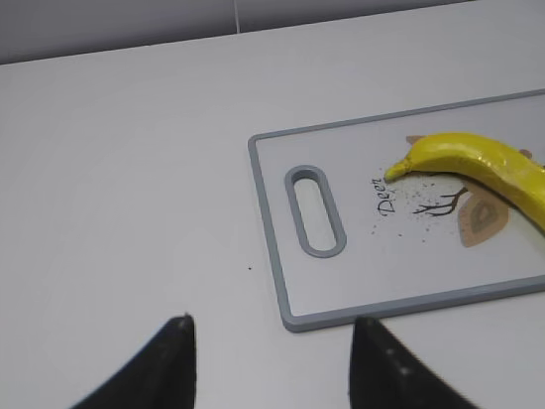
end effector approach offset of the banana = 29.7 centimeters.
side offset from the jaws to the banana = Right by 21.2 centimeters.
